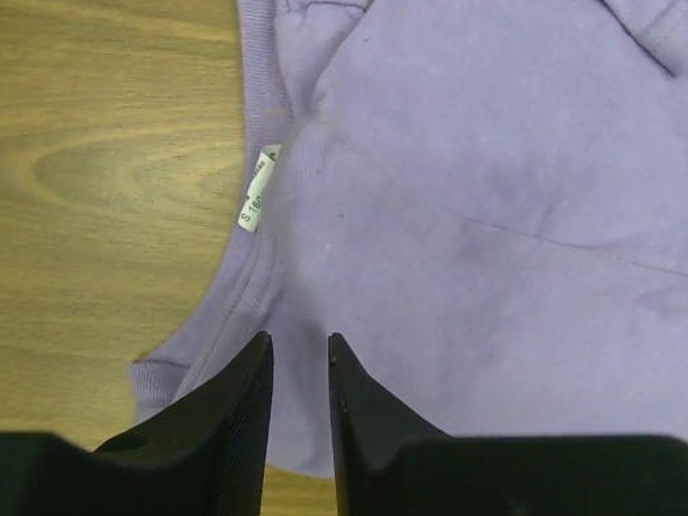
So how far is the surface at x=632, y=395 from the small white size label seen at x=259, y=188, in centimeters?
15.4 cm.

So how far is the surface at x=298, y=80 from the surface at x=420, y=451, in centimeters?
15.5 cm.

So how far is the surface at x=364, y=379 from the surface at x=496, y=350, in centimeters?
9.3 cm.

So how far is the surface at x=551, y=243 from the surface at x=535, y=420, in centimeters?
6.5 cm.

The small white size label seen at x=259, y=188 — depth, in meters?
0.176 m.

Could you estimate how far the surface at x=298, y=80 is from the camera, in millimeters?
170 mm.

